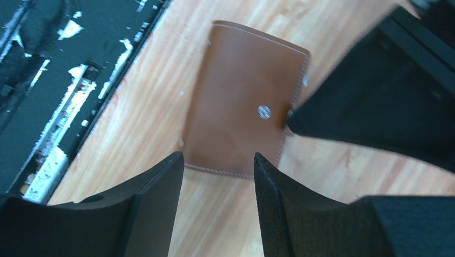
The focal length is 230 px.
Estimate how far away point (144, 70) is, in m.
0.164
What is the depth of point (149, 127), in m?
0.171
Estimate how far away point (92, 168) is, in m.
0.165
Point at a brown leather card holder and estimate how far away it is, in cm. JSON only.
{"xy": [248, 85], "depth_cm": 17.3}
